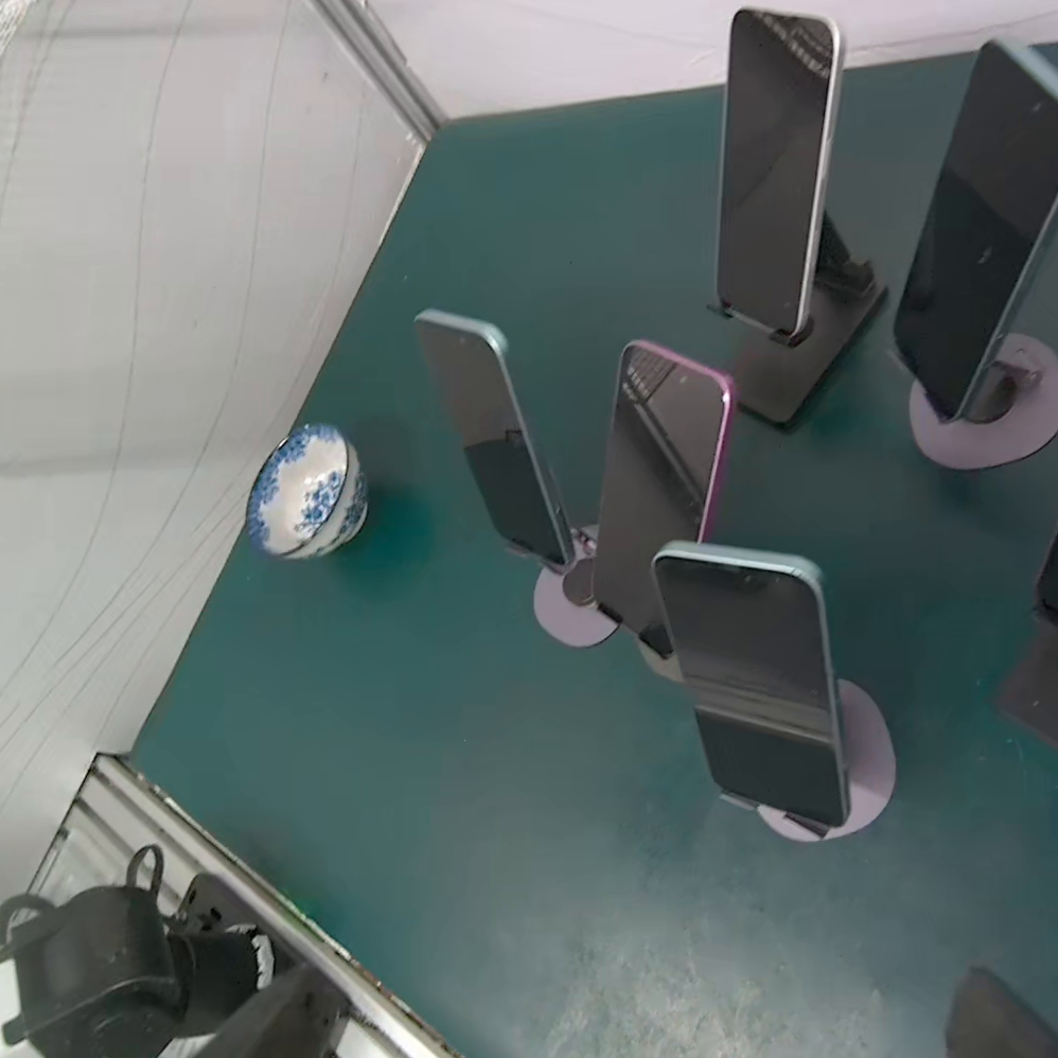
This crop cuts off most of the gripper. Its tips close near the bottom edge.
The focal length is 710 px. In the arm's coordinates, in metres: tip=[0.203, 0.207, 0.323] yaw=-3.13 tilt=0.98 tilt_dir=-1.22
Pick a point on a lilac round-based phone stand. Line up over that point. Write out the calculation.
Lilac round-based phone stand: at (869, 750)
Going straight down, the gripper lands at: (911, 970)
Gap right in the picture ≈ -0.005 m
Gap up in the picture ≈ 0.102 m
Picture right, in the arm's axes = (cos(yaw), sin(yaw)) = (cos(-3.13), sin(-3.13)) = (-1.000, -0.012)
Picture up, in the arm's axes = (-sin(yaw), cos(yaw)) = (0.012, -1.000)
Move = gap right × picture right + gap up × picture up = -0.005 × (-1.000, -0.012) + 0.102 × (0.012, -1.000) = (0.006, -0.102) m
Target = tip + move = (0.203, 0.207) + (0.006, -0.102) = (0.209, 0.105) m
Length of the move = √(0.006² + (-0.102)²) = 0.102 m
Already lined up (within 0.02 m)? 0.102 ≥ 0.02, so no
